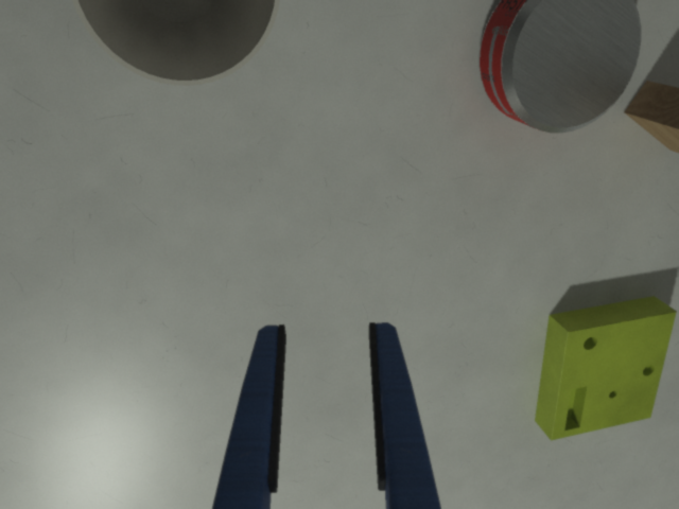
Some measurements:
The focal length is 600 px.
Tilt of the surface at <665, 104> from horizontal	90°
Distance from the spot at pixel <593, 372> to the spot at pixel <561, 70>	23.3 cm
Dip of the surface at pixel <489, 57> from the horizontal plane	90°
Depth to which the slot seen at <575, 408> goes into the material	1.2 cm
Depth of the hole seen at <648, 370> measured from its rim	0.5 cm
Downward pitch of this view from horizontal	61°
